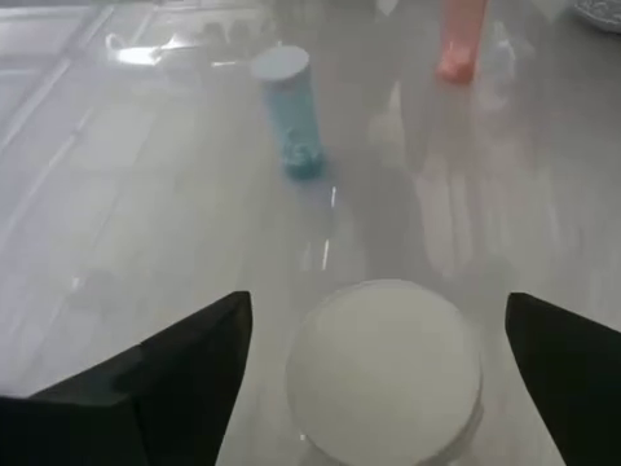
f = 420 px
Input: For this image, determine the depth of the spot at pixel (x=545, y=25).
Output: 27.4 centimetres
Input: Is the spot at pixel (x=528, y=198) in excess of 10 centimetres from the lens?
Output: yes
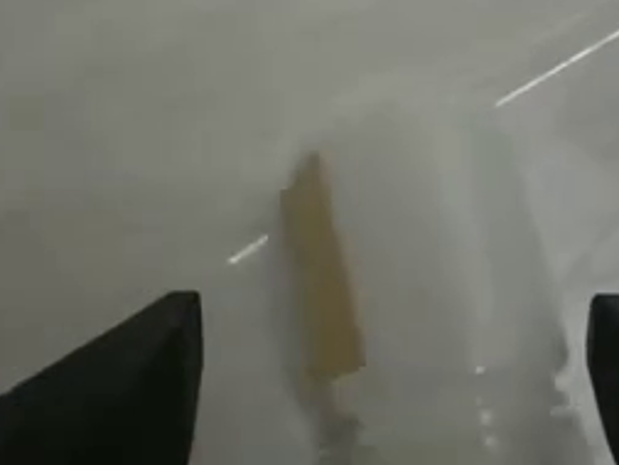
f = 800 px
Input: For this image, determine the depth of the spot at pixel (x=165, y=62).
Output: 13.9 centimetres
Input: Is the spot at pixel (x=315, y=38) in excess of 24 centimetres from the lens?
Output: no
